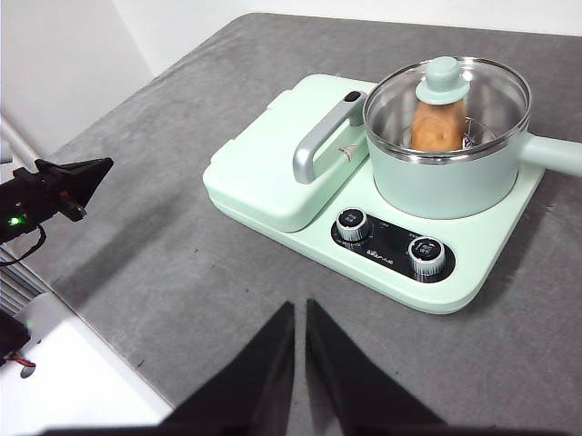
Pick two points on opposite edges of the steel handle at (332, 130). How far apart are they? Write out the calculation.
Real size ≈ 13.2 cm
Edges: (294, 176), (365, 93)
Size in pixels = √((365 - 294)² + (176 - 93)²) = 109 px
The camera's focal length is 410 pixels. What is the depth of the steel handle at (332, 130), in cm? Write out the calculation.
Depth = focal length × real size / size in pixels = 410 × 13.2 / 109 = 49.7 cm
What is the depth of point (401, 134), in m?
0.454
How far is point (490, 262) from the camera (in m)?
0.382
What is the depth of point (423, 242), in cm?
39.2
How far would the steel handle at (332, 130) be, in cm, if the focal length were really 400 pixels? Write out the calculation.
Depth = focal length × real size / size in pixels = 400 × 13.2 / 109 = 48.4 cm
